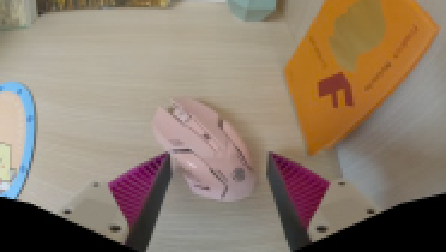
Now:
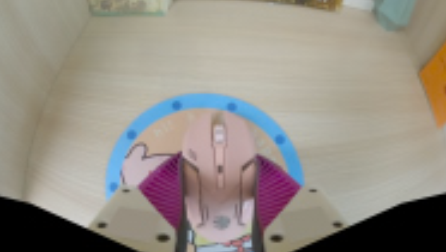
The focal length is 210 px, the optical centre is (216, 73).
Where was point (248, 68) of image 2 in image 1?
[42, 64]
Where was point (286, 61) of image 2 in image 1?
[70, 58]
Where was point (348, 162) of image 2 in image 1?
[73, 156]
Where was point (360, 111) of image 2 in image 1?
[114, 108]
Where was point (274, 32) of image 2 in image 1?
[80, 34]
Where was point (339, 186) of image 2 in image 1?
[56, 175]
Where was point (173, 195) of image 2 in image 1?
on the gripper
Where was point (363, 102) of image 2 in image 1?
[125, 99]
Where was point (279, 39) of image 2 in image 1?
[78, 40]
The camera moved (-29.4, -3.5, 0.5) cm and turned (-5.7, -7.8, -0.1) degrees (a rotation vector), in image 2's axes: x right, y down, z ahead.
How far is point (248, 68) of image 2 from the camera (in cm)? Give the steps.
In image 1: (42, 64)
Lens distortion: too large to triangulate
Depth by eye ≈ 28.5 cm
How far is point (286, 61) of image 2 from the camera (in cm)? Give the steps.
In image 1: (70, 58)
Lens distortion: too large to triangulate
Depth by eye ≈ 29.3 cm
